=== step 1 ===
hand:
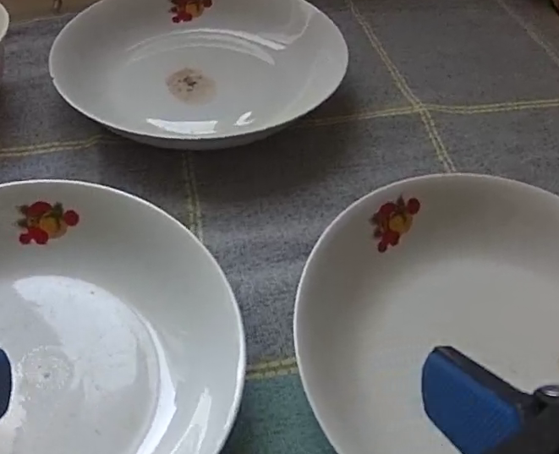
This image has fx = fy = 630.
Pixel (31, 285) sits 11in from the camera.
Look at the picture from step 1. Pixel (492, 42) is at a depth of 18in.
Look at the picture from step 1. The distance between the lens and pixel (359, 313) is 11in.
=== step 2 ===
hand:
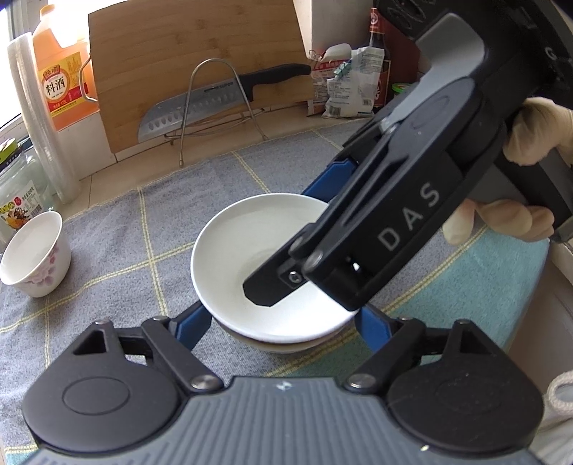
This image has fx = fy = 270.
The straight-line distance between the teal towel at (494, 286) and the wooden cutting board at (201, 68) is 19in.
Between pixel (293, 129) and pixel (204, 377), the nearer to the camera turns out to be pixel (204, 377).
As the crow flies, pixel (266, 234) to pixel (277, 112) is 16in.
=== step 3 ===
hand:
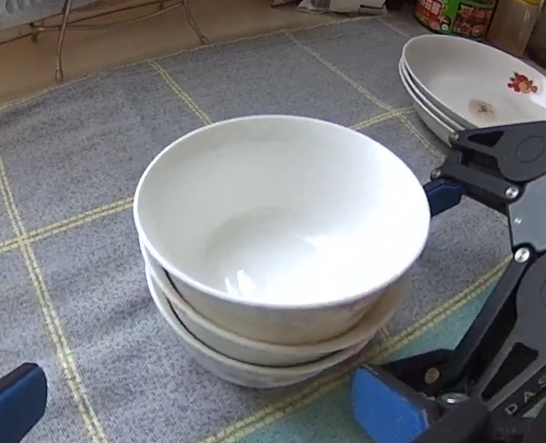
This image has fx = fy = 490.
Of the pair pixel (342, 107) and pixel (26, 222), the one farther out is pixel (342, 107).
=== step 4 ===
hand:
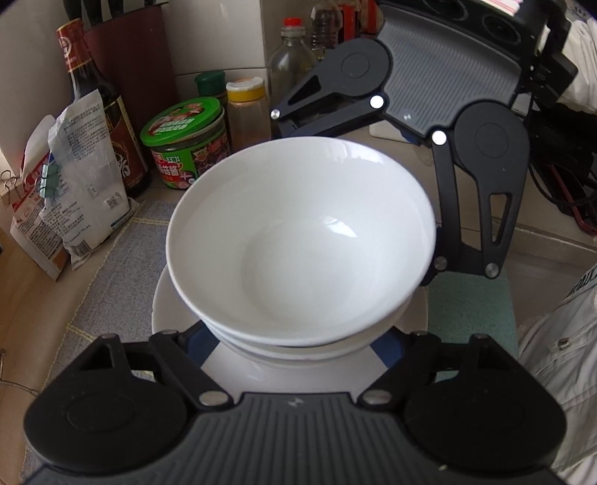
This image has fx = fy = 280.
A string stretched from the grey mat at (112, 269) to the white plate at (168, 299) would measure 5in.
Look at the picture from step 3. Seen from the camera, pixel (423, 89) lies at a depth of 14in.
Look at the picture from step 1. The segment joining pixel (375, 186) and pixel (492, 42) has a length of 8in.
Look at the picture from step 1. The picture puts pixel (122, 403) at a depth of 9in.
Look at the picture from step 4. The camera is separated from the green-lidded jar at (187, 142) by 10in.
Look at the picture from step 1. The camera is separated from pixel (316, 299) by 10in.
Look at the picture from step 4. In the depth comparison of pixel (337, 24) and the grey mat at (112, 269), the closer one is the grey mat at (112, 269).
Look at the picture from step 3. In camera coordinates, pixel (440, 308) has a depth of 11in.
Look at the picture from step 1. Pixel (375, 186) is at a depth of 13in.
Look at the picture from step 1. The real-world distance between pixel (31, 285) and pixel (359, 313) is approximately 6in.
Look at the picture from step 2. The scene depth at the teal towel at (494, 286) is 9in.
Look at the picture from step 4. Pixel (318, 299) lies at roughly 5in from the camera.
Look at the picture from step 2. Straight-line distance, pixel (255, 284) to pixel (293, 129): 16in.
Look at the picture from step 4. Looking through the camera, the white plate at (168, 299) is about 7in away.
